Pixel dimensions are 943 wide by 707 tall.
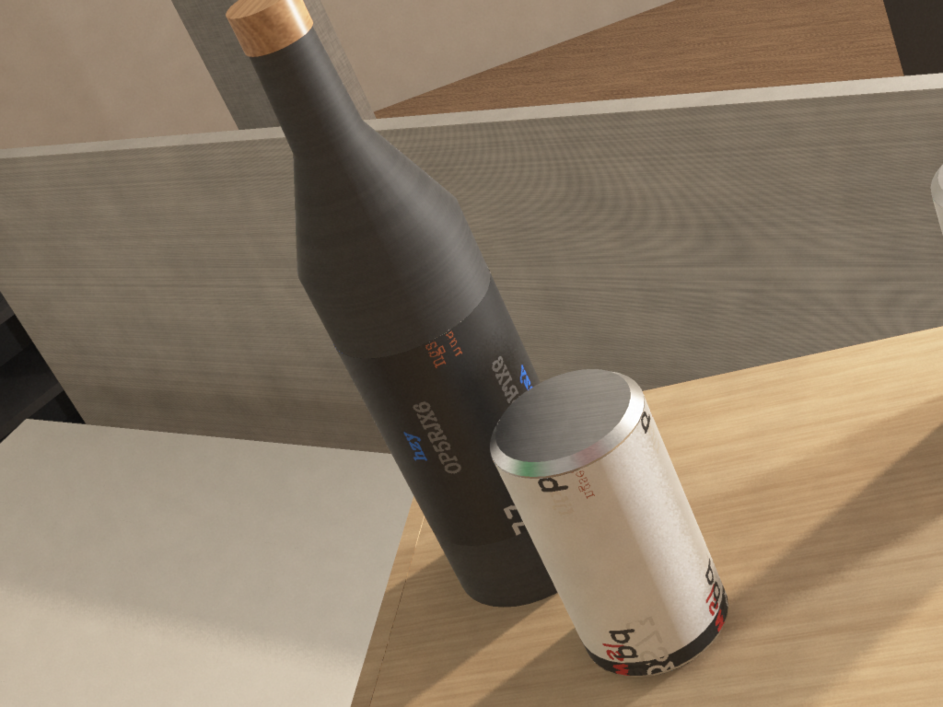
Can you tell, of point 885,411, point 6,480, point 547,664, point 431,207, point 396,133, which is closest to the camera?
point 431,207

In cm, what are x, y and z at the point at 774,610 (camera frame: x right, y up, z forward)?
(13.0, -11.0, 69.2)

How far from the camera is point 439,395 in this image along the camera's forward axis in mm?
695

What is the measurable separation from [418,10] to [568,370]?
282.8 cm

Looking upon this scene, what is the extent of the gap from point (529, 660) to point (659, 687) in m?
0.070

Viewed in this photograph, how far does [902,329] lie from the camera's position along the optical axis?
3.988 feet

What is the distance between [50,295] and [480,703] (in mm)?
1264

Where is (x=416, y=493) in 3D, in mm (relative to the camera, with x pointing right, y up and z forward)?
(-25, -64, 743)

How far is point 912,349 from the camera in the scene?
0.802m

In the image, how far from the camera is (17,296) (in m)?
1.904

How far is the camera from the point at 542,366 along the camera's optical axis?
1.470 m

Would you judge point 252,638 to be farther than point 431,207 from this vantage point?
Yes

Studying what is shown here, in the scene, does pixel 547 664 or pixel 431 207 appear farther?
pixel 547 664

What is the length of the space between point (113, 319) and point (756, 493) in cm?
119.3

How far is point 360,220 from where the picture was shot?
0.661m

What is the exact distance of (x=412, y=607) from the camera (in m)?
0.789

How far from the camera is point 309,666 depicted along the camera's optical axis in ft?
4.427
